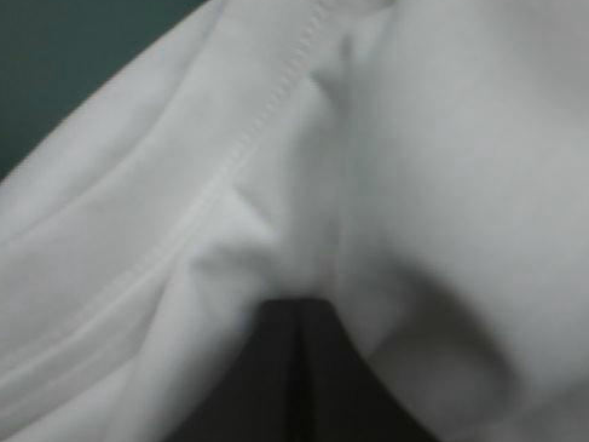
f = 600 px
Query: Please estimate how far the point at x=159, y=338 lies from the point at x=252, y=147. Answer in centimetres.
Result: 3.9 cm
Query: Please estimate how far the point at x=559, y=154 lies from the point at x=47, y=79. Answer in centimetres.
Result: 10.5 cm
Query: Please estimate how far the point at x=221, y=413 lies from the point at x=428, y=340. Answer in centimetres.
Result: 6.0 cm
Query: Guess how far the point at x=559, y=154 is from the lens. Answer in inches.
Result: 5.1 in
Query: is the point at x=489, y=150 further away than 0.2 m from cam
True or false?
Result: false
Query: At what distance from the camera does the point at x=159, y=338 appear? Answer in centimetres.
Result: 10.8 cm
